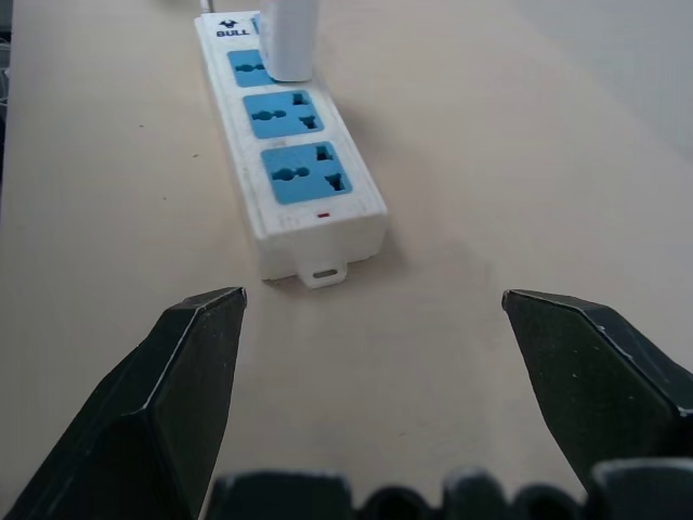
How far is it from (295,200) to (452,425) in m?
0.105

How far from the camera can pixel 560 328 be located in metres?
0.080

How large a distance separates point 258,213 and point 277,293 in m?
0.037

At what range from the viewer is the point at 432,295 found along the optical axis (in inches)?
7.74

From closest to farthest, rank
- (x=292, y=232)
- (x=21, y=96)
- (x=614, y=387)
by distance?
(x=614, y=387) → (x=292, y=232) → (x=21, y=96)

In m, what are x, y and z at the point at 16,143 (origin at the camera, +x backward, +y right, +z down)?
(-0.225, -0.172, -0.061)

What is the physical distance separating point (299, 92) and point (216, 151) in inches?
2.27

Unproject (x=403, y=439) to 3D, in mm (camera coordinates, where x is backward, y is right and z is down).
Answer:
(-148, 22, 62)

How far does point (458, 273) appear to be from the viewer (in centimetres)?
20.7

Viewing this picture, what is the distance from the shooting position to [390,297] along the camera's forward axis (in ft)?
0.636

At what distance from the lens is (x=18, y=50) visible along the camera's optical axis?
27.1cm

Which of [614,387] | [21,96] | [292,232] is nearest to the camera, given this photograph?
[614,387]

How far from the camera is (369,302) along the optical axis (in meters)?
0.191

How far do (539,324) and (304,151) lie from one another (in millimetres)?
139

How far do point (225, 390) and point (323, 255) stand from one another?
4.16 inches

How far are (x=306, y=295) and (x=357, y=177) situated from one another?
57 millimetres

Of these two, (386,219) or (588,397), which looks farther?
(386,219)

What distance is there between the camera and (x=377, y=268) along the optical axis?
0.204 m

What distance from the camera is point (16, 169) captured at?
215mm

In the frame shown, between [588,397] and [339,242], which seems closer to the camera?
[588,397]

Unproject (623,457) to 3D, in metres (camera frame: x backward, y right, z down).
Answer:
(-0.065, 0.043, 0.030)

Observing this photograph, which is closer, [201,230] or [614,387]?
[614,387]

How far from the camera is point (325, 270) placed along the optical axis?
0.196 meters
